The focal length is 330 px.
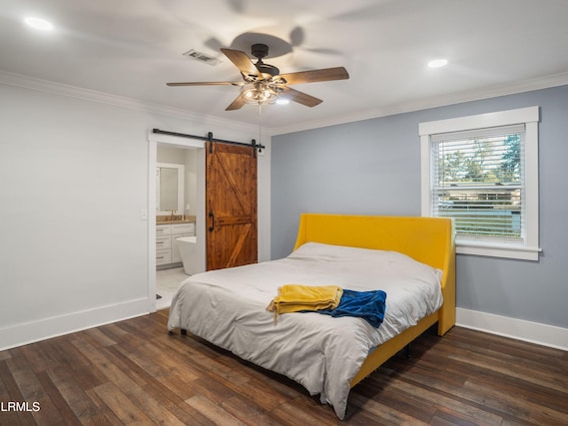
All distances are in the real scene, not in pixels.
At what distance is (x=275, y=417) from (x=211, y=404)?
0.45 metres

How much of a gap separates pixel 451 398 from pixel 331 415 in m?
0.87

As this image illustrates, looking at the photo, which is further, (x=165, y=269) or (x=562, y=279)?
(x=165, y=269)

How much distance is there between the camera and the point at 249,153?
5229 millimetres

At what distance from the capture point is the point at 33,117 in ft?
10.6

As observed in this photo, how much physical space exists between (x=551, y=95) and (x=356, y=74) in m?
1.84

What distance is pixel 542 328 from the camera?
3207 mm

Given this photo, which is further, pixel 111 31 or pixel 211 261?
pixel 211 261

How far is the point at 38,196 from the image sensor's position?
325cm

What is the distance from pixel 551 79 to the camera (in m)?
3.10

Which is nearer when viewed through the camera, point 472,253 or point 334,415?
point 334,415

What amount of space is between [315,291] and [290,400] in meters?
0.77

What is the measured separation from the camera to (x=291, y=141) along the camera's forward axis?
5.28m

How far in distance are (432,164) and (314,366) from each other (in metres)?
2.79

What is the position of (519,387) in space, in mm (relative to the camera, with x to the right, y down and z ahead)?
(1708, 1267, 2442)

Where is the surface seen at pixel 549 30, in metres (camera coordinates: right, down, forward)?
(1.80, -1.24, 2.29)

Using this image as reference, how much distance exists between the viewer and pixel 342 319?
2.23 m

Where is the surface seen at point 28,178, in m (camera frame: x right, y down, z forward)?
(-2.46, -0.34, 3.19)

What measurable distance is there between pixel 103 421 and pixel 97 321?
6.04ft

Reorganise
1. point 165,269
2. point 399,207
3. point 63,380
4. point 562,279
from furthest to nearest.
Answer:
point 165,269
point 399,207
point 562,279
point 63,380

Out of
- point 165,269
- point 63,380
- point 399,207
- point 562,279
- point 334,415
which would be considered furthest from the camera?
point 165,269

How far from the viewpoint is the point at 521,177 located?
338 cm

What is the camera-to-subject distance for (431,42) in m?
2.45
